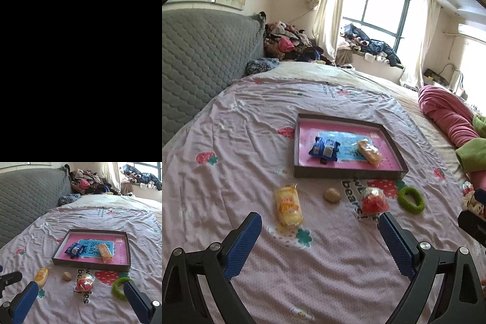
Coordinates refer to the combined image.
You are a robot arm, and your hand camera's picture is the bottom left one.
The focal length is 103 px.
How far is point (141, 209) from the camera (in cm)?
78.9
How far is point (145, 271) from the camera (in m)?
0.323
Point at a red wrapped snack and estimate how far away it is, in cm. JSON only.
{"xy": [84, 283], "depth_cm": 27.7}
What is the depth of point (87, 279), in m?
0.292
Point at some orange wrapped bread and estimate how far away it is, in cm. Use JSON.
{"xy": [104, 252], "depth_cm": 39.5}
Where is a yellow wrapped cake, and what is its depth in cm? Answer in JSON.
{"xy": [41, 275], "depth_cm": 34.5}
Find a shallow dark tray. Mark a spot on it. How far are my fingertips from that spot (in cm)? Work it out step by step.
Where the fingertips would meet: pixel (82, 280), depth ≈ 12.9 cm
Shallow dark tray: pixel (90, 265), depth ≈ 37.0 cm
Forward = object depth − fingertip depth = 37.0 − 12.9 = 24.1 cm
Right of the fingertips ≈ 3.0 cm
Down from the fingertips ≈ 1.0 cm
Straight-line distance = √(forward² + right² + down²) = √(24.1² + 3.0² + 1.0²) = 24.3 cm
